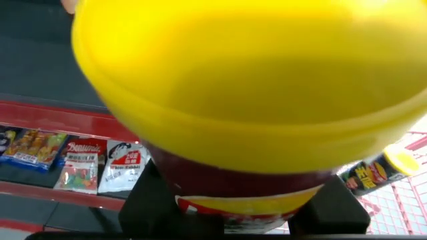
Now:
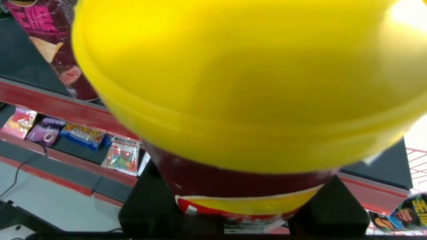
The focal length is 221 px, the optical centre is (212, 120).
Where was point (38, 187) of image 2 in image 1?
out of view
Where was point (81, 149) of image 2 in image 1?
[27, 174]
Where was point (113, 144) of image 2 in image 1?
[67, 163]
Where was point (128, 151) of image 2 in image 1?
[85, 168]
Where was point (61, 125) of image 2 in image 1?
[0, 150]
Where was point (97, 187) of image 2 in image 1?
[49, 220]
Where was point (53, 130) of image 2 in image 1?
out of view
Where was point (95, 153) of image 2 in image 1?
[45, 176]
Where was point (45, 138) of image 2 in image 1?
out of view
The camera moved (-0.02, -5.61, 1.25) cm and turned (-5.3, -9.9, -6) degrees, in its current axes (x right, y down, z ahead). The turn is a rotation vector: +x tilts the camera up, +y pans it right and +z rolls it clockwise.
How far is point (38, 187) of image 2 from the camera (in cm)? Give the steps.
In image 1: out of view, so can't triangulate
Estimated depth ≈ 114.7 cm
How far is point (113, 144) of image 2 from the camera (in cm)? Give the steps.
In image 1: (67, 163)
Lens distortion: small
Corrected for the turn = (67, 163) rotated by (5.3, 9.9, 6) degrees = (115, 127)
Shift in y = 127 − 144 = -17 px
Pixels from centre = 127 − 120 = 7 px
Depth = (focal length × move down − pixels from centre × move ahead) ÷ shift = (221 × (-5.61) − 7 × 1.25) ÷ (-17) = (-1239.81 − 8.75) ÷ (-17) = -1248.56 ÷ (-17) = 73.4 cm
